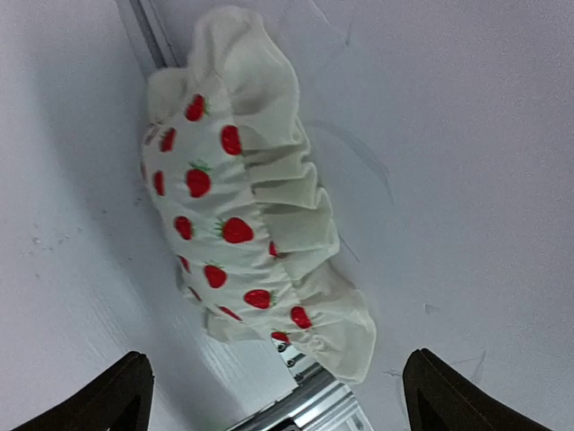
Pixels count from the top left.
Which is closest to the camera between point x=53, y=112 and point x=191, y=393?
Going with point x=53, y=112.

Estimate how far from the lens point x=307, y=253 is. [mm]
Depth: 192 mm.

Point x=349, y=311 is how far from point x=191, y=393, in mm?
Close to 219 mm.

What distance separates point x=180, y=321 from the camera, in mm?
Maybe 286 mm.

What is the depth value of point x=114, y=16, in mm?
The camera is 231 mm from point x=114, y=16.

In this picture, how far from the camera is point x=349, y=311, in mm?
Point x=349, y=311 sits about 202 mm away.

